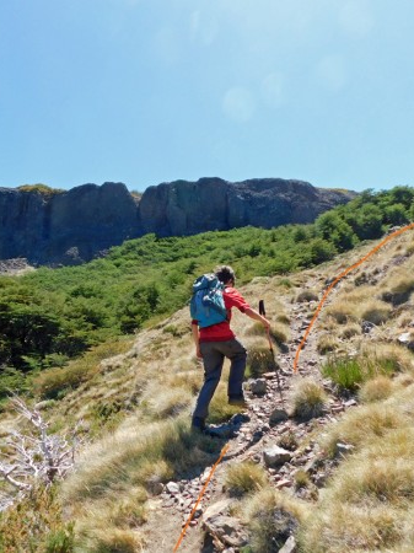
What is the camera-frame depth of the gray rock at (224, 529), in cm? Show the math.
Edge pixels: (202, 528), (243, 528)
True size across the line of sight ≈ 32.9 cm
Size in the image = 243 - 202 = 41 px
Focal length ≈ 430 px
Distance from the camera = focal length × true size / size in the image = 430 × 32.9 / 41 = 345.0 cm
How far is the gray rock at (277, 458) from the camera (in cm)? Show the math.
Edge pixels: (262, 456), (292, 456)
True size across the line of sight ≈ 29.2 cm
Size in the image = 292 - 262 = 30 px
Distance from the camera = focal length × true size / size in the image = 430 × 29.2 / 30 = 418.5 cm
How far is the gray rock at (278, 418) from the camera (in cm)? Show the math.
Edge pixels: (268, 417), (288, 417)
True size across the line of sight ≈ 24.0 cm
Size in the image = 288 - 268 = 20 px
Distance from the camera = focal length × true size / size in the image = 430 × 24.0 / 20 = 516.0 cm
